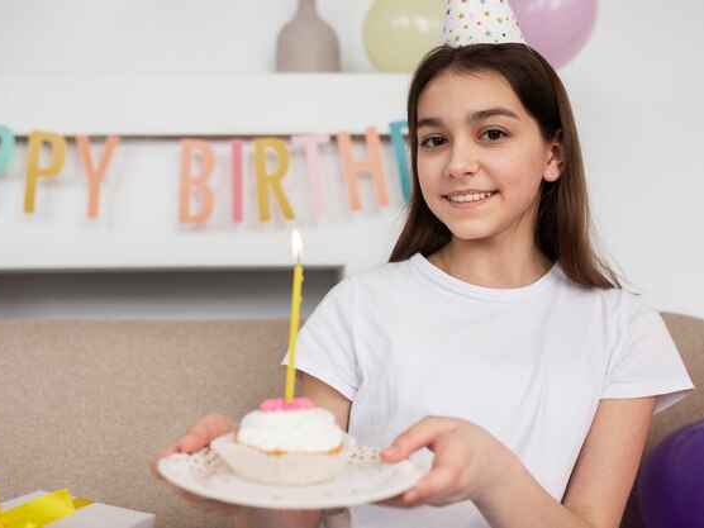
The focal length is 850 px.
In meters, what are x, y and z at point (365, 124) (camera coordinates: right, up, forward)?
(0.03, 0.33, 2.00)

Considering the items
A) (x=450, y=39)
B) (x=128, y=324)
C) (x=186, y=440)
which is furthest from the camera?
(x=128, y=324)

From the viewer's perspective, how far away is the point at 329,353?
114 centimetres

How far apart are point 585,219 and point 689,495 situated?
1.31ft

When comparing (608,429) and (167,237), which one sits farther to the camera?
(167,237)

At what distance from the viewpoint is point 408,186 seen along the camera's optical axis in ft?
6.51

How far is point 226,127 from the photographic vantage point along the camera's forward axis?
6.47 feet

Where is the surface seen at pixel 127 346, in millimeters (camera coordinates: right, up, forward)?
(-394, -144, 1490)

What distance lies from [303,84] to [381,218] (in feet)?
1.19

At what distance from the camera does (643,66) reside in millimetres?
2411

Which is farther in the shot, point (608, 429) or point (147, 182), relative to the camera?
point (147, 182)

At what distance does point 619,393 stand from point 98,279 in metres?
1.59

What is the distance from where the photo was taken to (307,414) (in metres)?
0.69

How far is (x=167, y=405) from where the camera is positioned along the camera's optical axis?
1435 mm

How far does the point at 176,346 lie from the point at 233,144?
2.08 feet

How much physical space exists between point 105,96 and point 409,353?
116 cm

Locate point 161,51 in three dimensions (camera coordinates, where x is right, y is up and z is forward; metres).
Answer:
(-0.51, 0.57, 2.26)

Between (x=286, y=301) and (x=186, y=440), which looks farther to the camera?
(x=286, y=301)

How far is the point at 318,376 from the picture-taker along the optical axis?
1.11m

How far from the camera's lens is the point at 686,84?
7.92ft

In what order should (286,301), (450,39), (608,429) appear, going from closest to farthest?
(608,429), (450,39), (286,301)

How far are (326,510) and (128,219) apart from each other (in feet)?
3.20

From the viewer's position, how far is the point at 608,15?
240 cm
